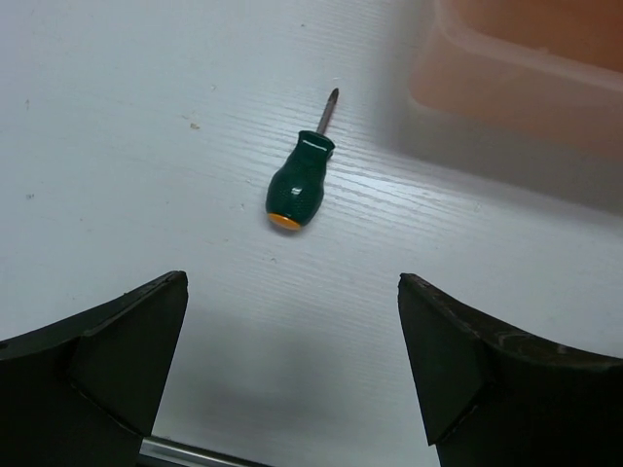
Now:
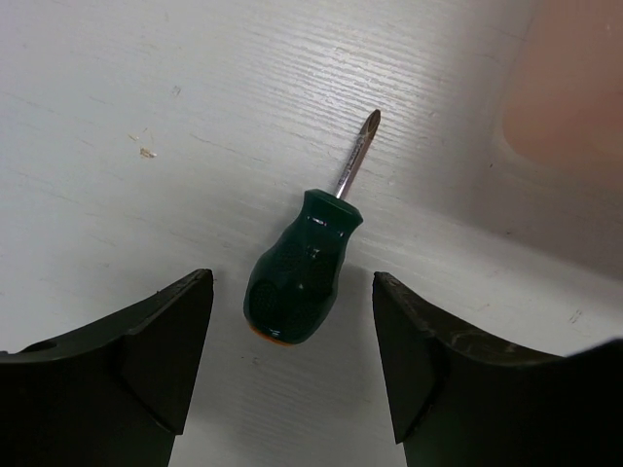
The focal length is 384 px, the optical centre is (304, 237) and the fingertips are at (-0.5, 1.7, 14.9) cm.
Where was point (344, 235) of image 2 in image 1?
[325, 154]
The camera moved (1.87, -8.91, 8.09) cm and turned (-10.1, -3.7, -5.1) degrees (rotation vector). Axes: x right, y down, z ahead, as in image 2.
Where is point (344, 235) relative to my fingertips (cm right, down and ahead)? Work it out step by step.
Same point in image 1: (325, 154)
Lens distortion: small
Corrected for the turn = (325, 154) rotated by (10.1, 3.7, 5.1) degrees = (363, 82)
Parallax in y = 82 - 235 = -153 px
Pixels from centre = 82 - 237 = -155 px
Depth = (focal length · move down - pixels from centre · move ahead) / parallax = (384 · (-8.91) - (-155) · 8.09) / (-153) = (-3421.44 - (-1253.95)) / (-153) = -2167.49 / (-153) = 14.2 cm
Right of the camera = (x - centre x) · depth / focal length = (344 - 304) · 14.2 / 384 = 1.5 cm
Down from the camera = (y - centre y) · depth / focal length = (235 - 237) · 14.2 / 384 = -0.1 cm
Offset = (right, down, depth) - fingertips = (1.5, -0.1, 14.2) - (-0.5, 1.7, 14.9) = (2.0, -1.8, -0.7) cm
Between the fingers? maybe
